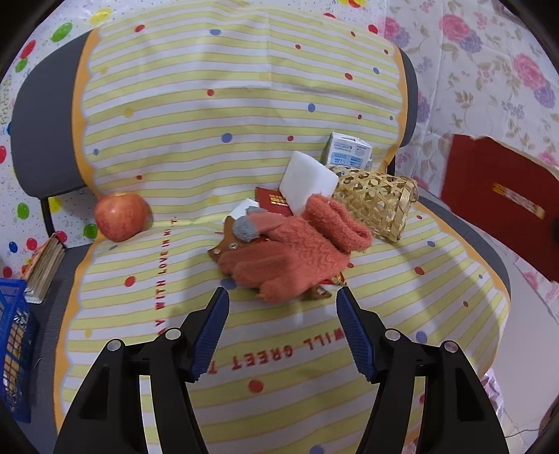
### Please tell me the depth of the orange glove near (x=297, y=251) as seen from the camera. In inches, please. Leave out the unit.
7.7

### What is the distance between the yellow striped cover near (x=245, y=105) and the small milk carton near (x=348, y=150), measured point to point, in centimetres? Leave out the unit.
16.9

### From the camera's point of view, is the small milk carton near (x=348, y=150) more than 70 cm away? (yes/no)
no

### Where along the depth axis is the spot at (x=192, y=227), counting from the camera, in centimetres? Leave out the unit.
26.6

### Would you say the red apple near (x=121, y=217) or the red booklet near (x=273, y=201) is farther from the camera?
red booklet

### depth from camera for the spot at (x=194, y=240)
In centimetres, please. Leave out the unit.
24.0

